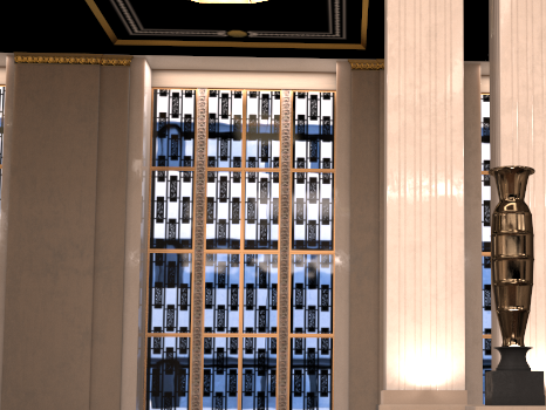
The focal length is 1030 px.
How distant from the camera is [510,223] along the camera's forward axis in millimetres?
7733

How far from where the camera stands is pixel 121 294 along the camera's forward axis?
1609 cm

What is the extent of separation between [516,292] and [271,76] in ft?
33.1

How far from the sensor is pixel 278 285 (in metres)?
16.6

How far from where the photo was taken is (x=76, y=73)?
1676 cm

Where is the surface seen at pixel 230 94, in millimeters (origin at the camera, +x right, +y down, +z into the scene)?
(-670, -1780, 17223)

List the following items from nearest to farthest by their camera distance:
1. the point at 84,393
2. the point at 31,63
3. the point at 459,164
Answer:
the point at 459,164 → the point at 84,393 → the point at 31,63

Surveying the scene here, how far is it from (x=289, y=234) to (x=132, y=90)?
3306 millimetres

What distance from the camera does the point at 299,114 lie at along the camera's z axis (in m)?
17.1

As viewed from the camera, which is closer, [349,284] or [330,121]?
[349,284]

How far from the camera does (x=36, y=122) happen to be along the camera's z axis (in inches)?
655

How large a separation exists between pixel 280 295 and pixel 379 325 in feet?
5.72

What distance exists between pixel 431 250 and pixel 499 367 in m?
1.75

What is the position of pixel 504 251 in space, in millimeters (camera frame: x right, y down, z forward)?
(1753, 345, 7710)

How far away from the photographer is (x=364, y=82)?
16.5m

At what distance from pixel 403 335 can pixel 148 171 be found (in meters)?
8.69

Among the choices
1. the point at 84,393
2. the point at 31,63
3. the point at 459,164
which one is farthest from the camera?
the point at 31,63

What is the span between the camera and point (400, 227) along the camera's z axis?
9.21 meters

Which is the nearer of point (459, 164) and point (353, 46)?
point (459, 164)

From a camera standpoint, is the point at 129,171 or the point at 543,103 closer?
the point at 543,103

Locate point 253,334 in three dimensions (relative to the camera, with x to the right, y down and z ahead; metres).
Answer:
(-0.31, 2.06, 16.45)

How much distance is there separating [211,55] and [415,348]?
867 centimetres

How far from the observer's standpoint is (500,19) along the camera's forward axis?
9506 mm
